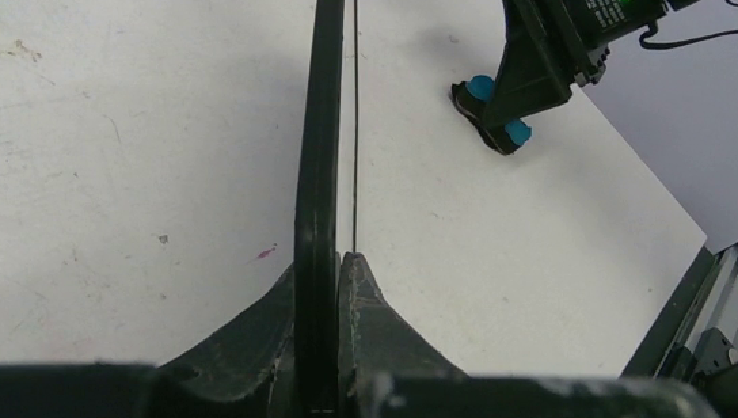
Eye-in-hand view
the spot at pixel (394,320) distance from lens	3.8 in
the spot at pixel (659,185) z-depth	26.5 in
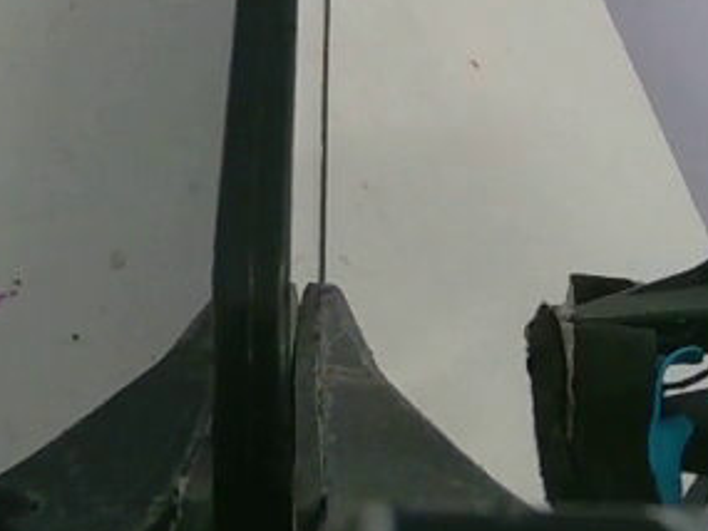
the spot at pixel (65,415) distance from lens	10.2 in
the spot at pixel (90,430) z-depth	3.6 in
